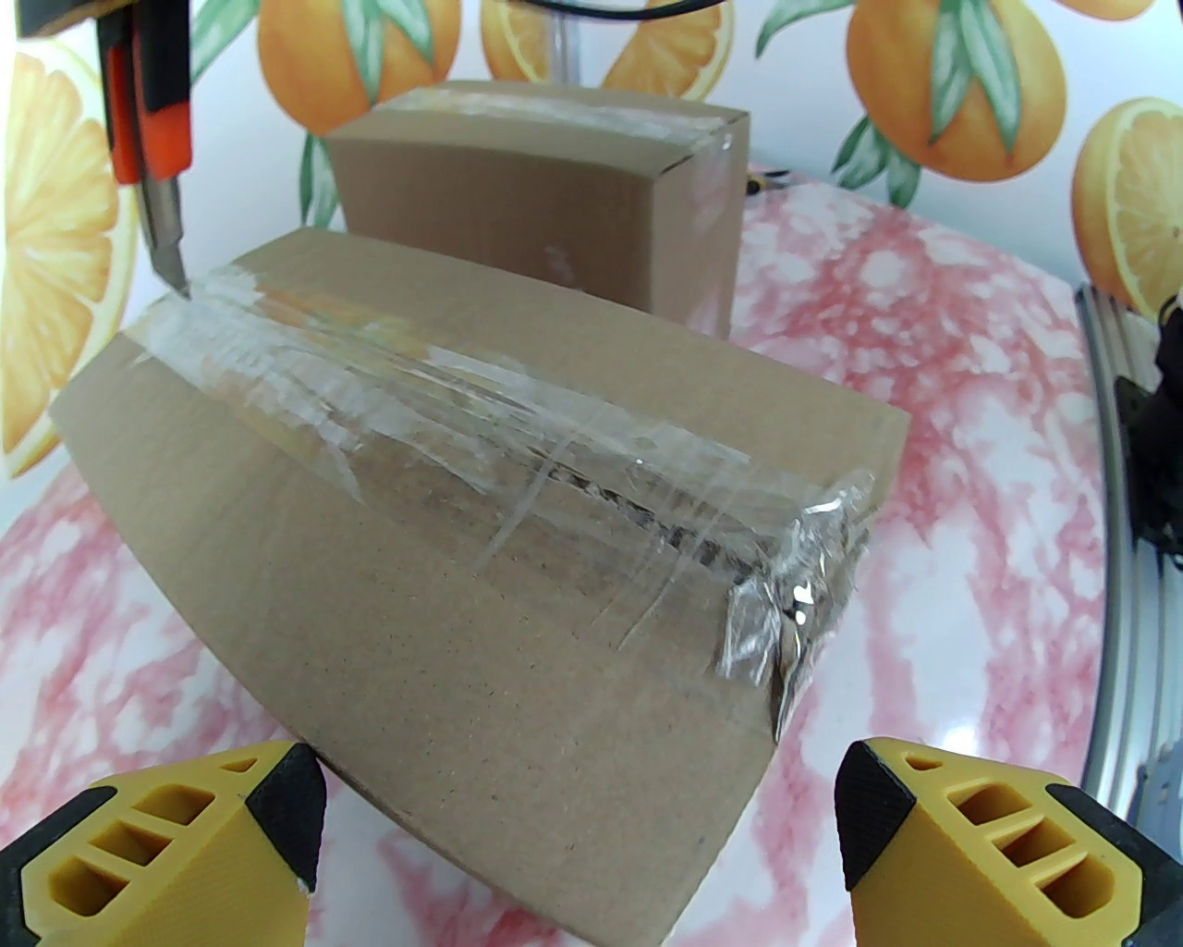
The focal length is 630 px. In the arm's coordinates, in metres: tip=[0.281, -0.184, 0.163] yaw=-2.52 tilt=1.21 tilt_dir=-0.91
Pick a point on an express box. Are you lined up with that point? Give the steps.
Express box: at (481, 519)
Going straight down, the gripper lands at: (544, 764)
Gap right in the picture ≈ -0.011 m
Gap up in the picture ≈ 0.045 m
Picture right, in the arm's axes = (cos(yaw), sin(yaw)) = (cos(-2.52), sin(-2.52)) = (-0.813, -0.582)
Picture up, in the arm's axes = (-sin(yaw), cos(yaw)) = (0.582, -0.813)
Move = gap right × picture right + gap up × picture up = -0.011 × (-0.813, -0.582) + 0.045 × (0.582, -0.813) = (0.035, -0.030) m
Goal = tip + move = (0.281, -0.184) + (0.035, -0.030) = (0.316, -0.214) m
Distance to move = √(0.035² + (-0.030)²) = 0.046 m
Lined up (within 0.02 m)? 0.046 ≥ 0.02, so no
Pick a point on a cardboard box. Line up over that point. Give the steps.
Cardboard box: at (536, 195)
Going straight down, the gripper lands at: (544, 764)
Gap right in the picture ≈ -0.006 m
Gap up in the picture ≈ 0.251 m
Picture right, in the arm's axes = (cos(yaw), sin(yaw)) = (cos(-2.52), sin(-2.52)) = (-0.813, -0.582)
Picture up, in the arm's axes = (-sin(yaw), cos(yaw)) = (0.582, -0.813)
Move = gap right × picture right + gap up × picture up = -0.006 × (-0.813, -0.582) + 0.251 × (0.582, -0.813) = (0.151, -0.201) m
Goal = tip + move = (0.281, -0.184) + (0.151, -0.201) = (0.432, -0.385) m
Distance to move = √(0.151² + (-0.201)²) = 0.251 m
Lined up already (within 0.02 m)? 0.251 ≥ 0.02, so no
